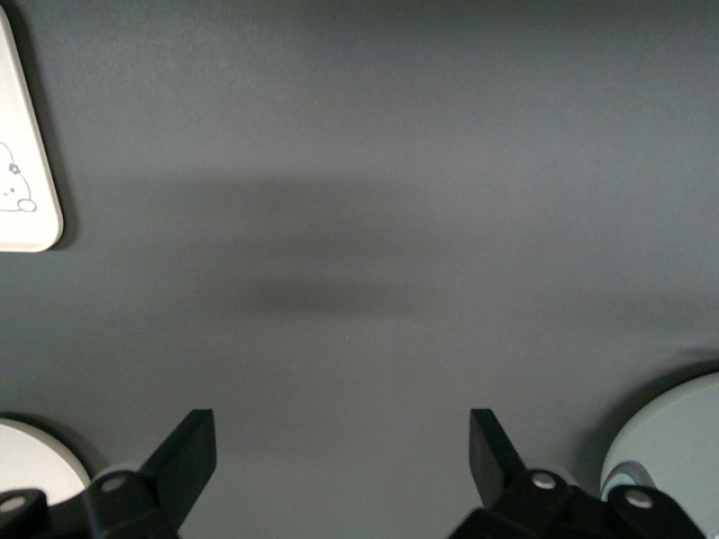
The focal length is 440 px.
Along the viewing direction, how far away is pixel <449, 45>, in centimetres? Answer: 31.2 cm.
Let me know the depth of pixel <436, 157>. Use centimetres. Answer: 34.2 cm.
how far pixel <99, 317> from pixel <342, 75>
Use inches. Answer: 13.1 in.
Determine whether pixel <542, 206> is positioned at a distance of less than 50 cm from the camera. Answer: Yes.
